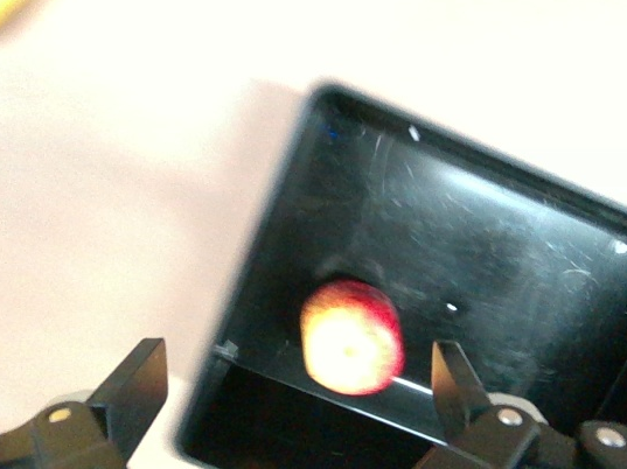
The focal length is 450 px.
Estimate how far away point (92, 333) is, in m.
0.37
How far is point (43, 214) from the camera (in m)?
0.36
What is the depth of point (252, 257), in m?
0.25
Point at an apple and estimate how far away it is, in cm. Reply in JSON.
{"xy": [352, 335], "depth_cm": 29.2}
